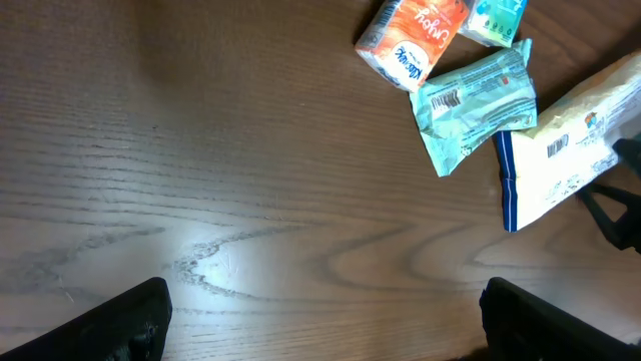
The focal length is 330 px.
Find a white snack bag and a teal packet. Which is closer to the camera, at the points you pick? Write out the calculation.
White snack bag: at (555, 155), depth ≈ 31.3 cm
Teal packet: at (475, 101), depth ≈ 26.0 cm
Compare the depths: 26.0 < 31.3
Closer to the camera: teal packet
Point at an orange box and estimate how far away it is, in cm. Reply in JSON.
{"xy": [413, 29], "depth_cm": 21.8}
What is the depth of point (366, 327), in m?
0.344
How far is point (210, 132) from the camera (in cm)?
22.0
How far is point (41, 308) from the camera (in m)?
0.214
